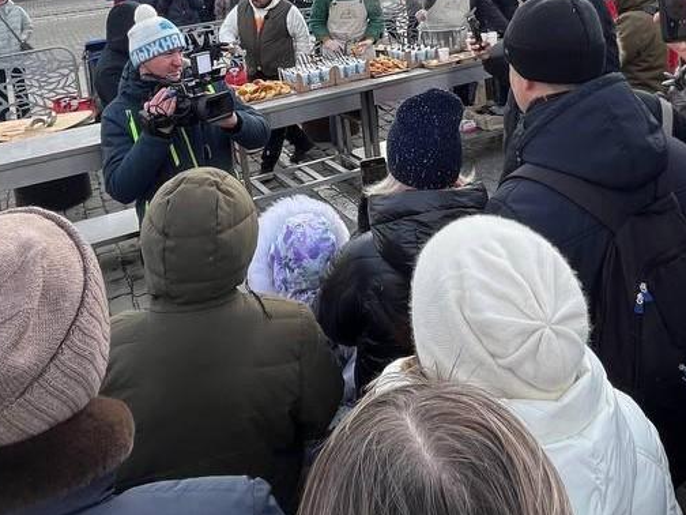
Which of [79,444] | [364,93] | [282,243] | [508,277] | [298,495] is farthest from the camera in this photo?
[364,93]

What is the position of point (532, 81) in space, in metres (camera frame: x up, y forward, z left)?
(0.52, 2.79, -0.56)

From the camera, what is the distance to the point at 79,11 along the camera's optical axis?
3461 centimetres

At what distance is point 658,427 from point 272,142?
6535mm

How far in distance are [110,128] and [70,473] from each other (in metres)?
3.54

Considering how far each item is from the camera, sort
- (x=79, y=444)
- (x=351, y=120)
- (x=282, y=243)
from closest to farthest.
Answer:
(x=79, y=444), (x=282, y=243), (x=351, y=120)

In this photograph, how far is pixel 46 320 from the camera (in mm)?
1292

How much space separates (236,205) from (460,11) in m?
7.77

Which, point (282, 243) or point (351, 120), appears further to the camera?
point (351, 120)

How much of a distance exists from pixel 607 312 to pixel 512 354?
1043mm

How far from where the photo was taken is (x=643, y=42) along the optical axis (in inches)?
175

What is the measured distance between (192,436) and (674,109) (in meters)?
2.23

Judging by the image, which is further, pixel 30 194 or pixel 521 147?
pixel 30 194

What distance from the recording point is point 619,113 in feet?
8.11

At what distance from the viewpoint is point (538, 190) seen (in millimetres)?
2495

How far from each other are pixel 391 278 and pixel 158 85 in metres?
2.34

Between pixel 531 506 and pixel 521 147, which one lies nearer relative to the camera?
pixel 531 506

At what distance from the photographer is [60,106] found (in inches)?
334

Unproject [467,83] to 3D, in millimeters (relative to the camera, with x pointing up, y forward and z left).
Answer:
(1638, 8983, -1188)

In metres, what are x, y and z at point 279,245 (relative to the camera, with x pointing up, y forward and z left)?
(0.04, 3.17, 0.21)

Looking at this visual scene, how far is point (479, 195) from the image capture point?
281cm

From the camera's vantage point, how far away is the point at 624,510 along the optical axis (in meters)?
1.55

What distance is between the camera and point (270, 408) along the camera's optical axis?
2.35m
